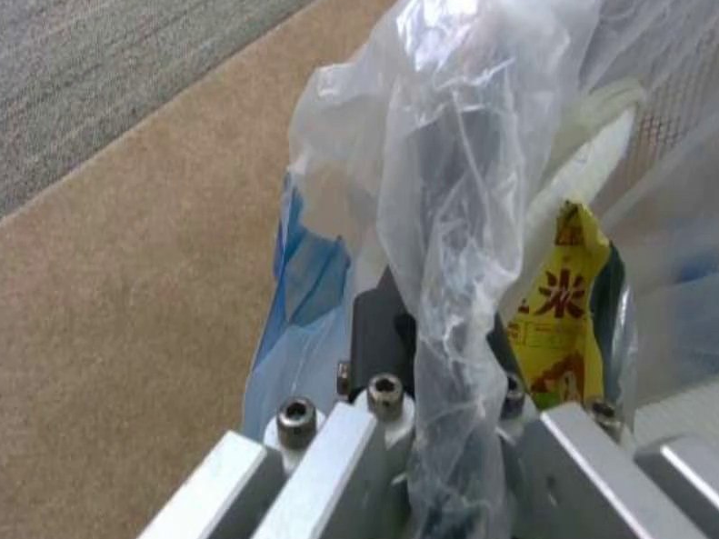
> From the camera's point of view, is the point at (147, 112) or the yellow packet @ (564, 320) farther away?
point at (147, 112)
